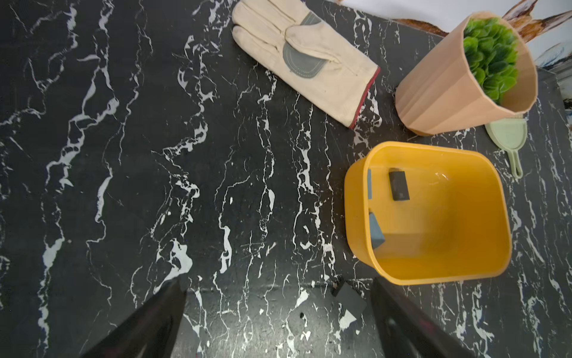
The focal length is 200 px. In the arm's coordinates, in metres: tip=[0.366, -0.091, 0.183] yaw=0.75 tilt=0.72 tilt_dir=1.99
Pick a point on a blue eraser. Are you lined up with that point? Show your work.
Blue eraser: at (378, 239)
Going straight down, the gripper lands at: (243, 245)
Error right in the picture ≈ 0.194 m
Error up in the picture ≈ 0.003 m
Picture right, in the arm's axes = (cos(yaw), sin(yaw)) = (cos(0.75), sin(0.75)) = (0.732, 0.682)
Picture up, in the arm's axes = (-sin(yaw), cos(yaw)) = (-0.682, 0.732)
Move = error right * picture right + error up * picture up = 0.194 * (0.732, 0.682) + 0.003 * (-0.682, 0.732) = (0.140, 0.135) m
Target = tip + move = (0.366, -0.091) + (0.140, 0.135) = (0.506, 0.044) m
Length of the move = sqrt(0.140^2 + 0.135^2) = 0.194 m
Lined up (within 0.02 m)? 0.194 >= 0.02, so no
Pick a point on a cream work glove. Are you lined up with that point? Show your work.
Cream work glove: at (278, 31)
Going straight down, the gripper lands at: (243, 245)
Error right in the picture ≈ 0.043 m
Error up in the picture ≈ 0.296 m
Picture right, in the arm's axes = (cos(yaw), sin(yaw)) = (cos(0.75), sin(0.75)) = (0.732, 0.682)
Picture up, in the arm's axes = (-sin(yaw), cos(yaw)) = (-0.682, 0.732)
Move = error right * picture right + error up * picture up = 0.043 * (0.732, 0.682) + 0.296 * (-0.682, 0.732) = (-0.170, 0.246) m
Target = tip + move = (0.366, -0.091) + (-0.170, 0.246) = (0.196, 0.155) m
Length of the move = sqrt((-0.170)^2 + 0.246^2) = 0.299 m
Lined up (within 0.02 m)? 0.299 >= 0.02, so no
